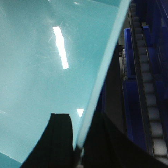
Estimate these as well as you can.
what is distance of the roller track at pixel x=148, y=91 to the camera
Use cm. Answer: Approximately 44.5 centimeters
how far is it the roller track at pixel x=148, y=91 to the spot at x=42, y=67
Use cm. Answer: Approximately 32.6 centimeters
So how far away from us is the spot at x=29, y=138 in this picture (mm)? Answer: Approximately 201 millimeters
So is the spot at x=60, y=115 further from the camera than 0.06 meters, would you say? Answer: Yes
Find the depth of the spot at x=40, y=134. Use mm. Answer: Approximately 199 millimeters
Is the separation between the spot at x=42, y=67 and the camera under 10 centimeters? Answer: No
